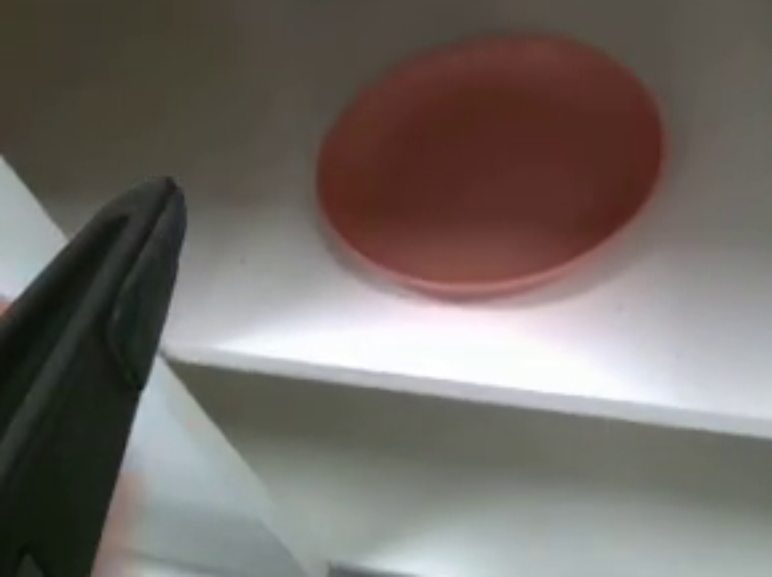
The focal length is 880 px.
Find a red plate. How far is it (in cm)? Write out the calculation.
Location: (492, 161)
Endpoints: (356, 254), (626, 67)
Size in the image = √((626 - 356)² + (254 - 67)²) = 328 px
True size ≈ 15.0 cm
Distance from the camera = focal length · true size / size in the image = 880 · 15.0 / 328 = 40.2 cm
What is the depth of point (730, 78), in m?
0.41
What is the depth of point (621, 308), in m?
0.36
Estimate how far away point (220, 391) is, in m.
0.69
